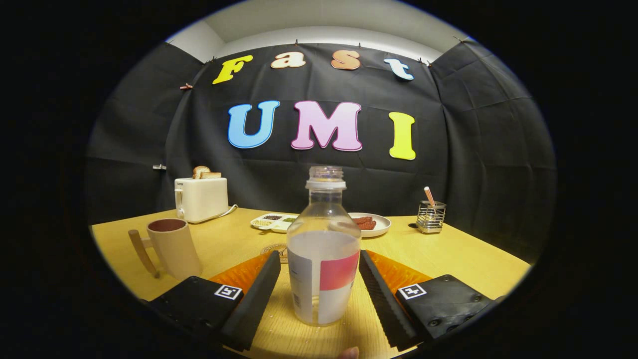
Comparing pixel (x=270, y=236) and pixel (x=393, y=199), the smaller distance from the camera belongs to pixel (x=270, y=236).
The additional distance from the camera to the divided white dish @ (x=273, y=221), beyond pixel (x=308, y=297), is 36.1cm.
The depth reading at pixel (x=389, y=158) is 75.1cm.
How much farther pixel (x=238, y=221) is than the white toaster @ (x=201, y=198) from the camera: 7.1cm.
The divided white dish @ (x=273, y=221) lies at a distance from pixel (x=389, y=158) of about 62.0cm.
